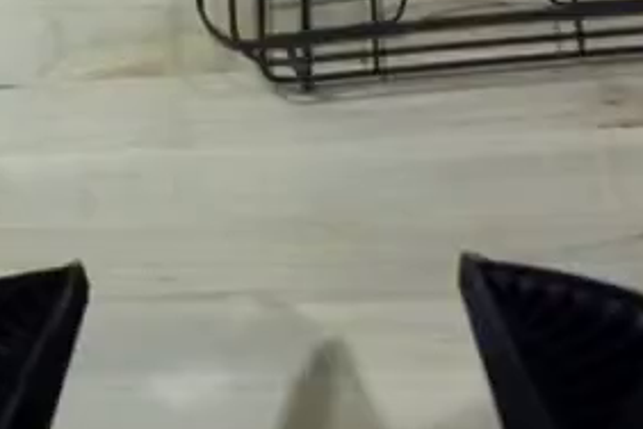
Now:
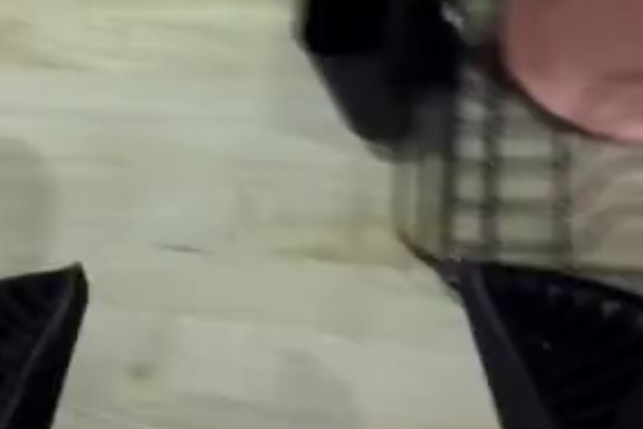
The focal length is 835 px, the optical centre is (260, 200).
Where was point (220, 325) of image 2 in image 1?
[47, 158]
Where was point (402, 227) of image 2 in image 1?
[220, 29]
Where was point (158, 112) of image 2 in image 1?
out of view
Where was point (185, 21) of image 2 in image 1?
out of view
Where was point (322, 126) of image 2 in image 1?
out of view
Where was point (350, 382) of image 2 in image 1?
[185, 192]
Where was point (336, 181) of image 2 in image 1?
out of view
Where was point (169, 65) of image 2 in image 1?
out of view
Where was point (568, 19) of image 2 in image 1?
out of view
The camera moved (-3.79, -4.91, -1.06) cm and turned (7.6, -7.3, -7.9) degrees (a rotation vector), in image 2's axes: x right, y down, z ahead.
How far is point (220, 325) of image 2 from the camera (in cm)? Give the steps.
In image 1: (47, 158)
Lens distortion: small
Without the rotation = (47, 158) rotated by (-7.6, 7.3, 7.9) degrees = (157, 247)
Parallax in y = 247 − 325 = -78 px
Pixels from centre = 247 − 200 = 47 px
Depth = (focal length × move down − pixels from centre × move ahead) ÷ parallax = (835 × (-4.91) − 47 × (-1.06)) ÷ (-78) = (-4099.85 − (-49.82)) ÷ (-78) = -4050.03 ÷ (-78) = 51.9 cm
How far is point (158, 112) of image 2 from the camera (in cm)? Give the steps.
In image 1: out of view, so can't triangulate
Depth by eye ≈ 60.5 cm
